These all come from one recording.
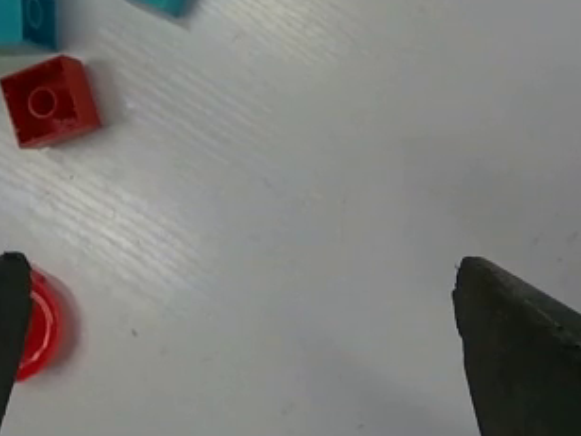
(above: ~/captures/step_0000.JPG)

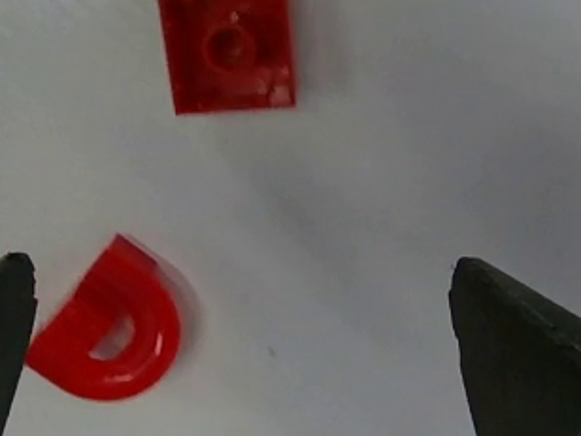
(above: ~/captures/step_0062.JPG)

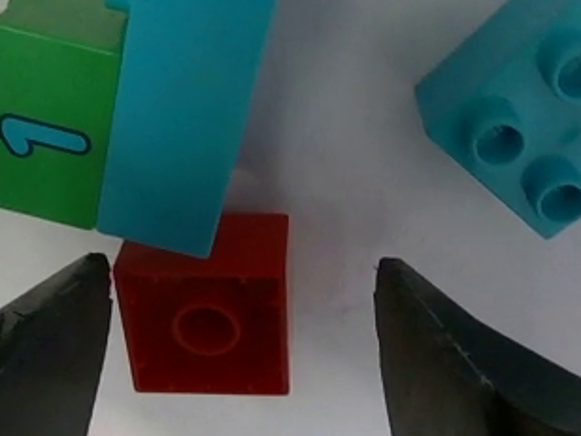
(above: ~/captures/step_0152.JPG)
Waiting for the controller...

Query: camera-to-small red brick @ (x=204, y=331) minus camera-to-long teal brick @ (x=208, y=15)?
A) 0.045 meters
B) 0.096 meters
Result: A) 0.045 meters
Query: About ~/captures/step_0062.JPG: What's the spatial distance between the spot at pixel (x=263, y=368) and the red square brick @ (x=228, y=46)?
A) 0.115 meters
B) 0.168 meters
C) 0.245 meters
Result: A) 0.115 meters
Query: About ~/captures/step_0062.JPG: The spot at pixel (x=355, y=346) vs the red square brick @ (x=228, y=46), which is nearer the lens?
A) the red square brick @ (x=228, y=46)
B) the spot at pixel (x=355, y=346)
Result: A) the red square brick @ (x=228, y=46)
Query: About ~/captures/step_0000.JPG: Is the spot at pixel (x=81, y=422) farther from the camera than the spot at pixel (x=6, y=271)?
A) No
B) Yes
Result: B) Yes
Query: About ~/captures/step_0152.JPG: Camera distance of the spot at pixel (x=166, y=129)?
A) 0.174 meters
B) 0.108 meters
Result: B) 0.108 meters
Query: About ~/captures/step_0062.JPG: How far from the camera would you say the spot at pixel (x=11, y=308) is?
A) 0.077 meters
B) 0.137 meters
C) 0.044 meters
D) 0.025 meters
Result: B) 0.137 meters
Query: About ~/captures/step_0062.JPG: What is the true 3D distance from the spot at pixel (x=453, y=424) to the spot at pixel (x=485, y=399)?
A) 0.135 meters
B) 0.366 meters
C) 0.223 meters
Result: A) 0.135 meters
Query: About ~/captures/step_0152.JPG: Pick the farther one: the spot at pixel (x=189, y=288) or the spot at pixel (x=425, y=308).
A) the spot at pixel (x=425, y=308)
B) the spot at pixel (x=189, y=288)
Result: B) the spot at pixel (x=189, y=288)
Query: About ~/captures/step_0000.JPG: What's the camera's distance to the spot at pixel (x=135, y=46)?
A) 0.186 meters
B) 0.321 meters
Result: B) 0.321 meters
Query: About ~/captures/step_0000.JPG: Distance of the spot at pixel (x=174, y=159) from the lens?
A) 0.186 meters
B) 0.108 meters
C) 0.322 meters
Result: C) 0.322 meters
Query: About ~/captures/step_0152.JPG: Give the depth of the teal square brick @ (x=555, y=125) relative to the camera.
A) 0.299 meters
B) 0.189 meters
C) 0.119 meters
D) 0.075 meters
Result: C) 0.119 meters
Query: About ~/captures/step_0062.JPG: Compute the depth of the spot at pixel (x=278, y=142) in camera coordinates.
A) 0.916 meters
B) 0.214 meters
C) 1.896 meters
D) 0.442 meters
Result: B) 0.214 meters
